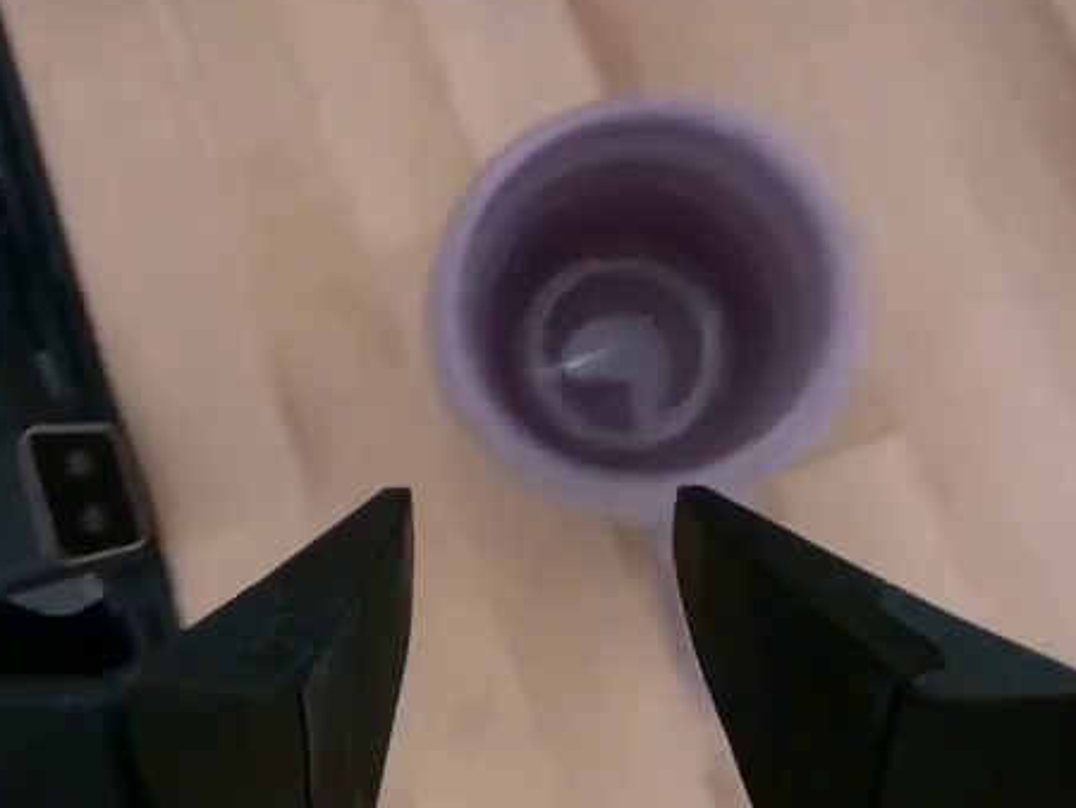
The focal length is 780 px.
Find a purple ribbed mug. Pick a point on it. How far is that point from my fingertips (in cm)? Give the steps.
Where the fingertips would meet: pixel (555, 515), depth ≈ 10.9 cm
Purple ribbed mug: pixel (642, 304), depth ≈ 23.9 cm
Ahead = object depth - fingertip depth = 23.9 - 10.9 = 13.0 cm
Right of the fingertips ≈ 3.9 cm
Down from the fingertips ≈ -4.3 cm
Total distance = √(ahead² + right² + down²) = √(13.0² + 3.9² + (-4.3)²) = 14.2 cm
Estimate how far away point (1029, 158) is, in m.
0.235
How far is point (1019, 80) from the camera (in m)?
0.237
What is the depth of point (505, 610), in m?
0.248
